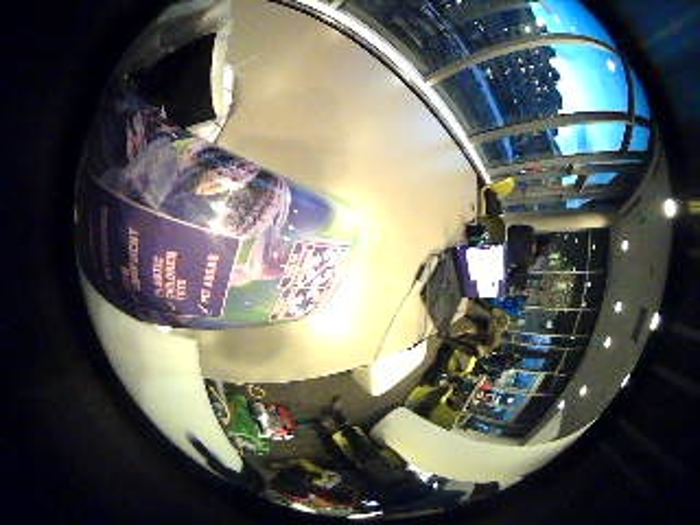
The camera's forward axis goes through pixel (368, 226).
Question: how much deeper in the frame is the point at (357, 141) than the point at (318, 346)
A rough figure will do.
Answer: roughly 0.09 meters

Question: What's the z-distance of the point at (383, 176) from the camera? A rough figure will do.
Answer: roughly 0.42 meters

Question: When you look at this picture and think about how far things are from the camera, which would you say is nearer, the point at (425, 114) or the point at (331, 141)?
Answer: the point at (331, 141)

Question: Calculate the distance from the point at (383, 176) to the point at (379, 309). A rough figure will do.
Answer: roughly 0.34 meters

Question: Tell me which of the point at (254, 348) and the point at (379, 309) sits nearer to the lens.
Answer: the point at (254, 348)

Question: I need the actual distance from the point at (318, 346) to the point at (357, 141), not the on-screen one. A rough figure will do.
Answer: roughly 0.46 meters

